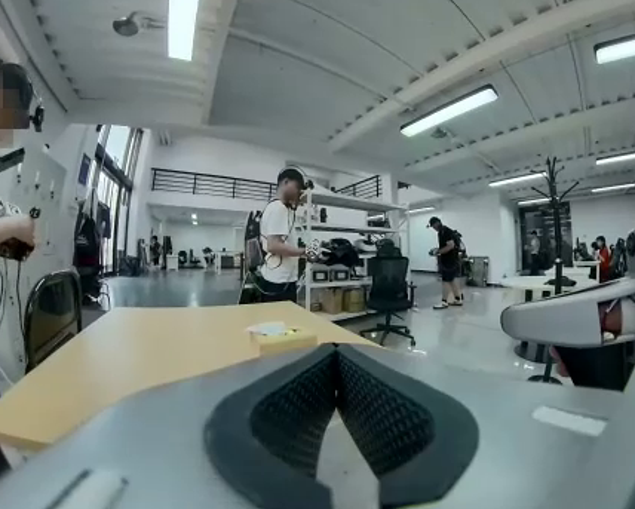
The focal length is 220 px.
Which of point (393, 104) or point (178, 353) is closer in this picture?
point (178, 353)

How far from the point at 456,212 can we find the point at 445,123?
11.171 feet

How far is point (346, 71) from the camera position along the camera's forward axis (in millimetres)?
1794

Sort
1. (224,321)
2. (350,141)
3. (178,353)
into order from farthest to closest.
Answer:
(350,141) > (224,321) > (178,353)

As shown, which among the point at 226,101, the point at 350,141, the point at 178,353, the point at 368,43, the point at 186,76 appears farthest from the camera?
the point at 350,141

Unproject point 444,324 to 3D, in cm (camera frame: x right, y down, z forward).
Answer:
(177.6, 101.7, 283.9)

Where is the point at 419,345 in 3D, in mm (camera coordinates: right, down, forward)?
(1118, 1031, 2283)

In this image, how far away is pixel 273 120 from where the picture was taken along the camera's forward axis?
276.1 cm

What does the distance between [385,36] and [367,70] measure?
447 mm

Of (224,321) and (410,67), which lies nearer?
(224,321)

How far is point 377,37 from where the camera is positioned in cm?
135.9

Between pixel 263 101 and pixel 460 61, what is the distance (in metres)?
2.176

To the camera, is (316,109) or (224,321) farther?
(316,109)

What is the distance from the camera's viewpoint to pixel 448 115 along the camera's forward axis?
1859mm

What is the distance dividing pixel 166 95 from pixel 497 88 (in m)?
3.843

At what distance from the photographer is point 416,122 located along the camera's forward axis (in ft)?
6.921

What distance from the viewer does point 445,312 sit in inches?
131.25

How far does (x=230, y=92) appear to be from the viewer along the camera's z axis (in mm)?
2118

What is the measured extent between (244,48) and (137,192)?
5.217 meters

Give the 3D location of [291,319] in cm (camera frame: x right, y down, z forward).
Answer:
(-11.7, 29.2, 98.7)

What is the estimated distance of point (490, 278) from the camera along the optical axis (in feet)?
16.210

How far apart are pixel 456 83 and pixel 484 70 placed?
33.9 cm

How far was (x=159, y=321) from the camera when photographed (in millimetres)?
839
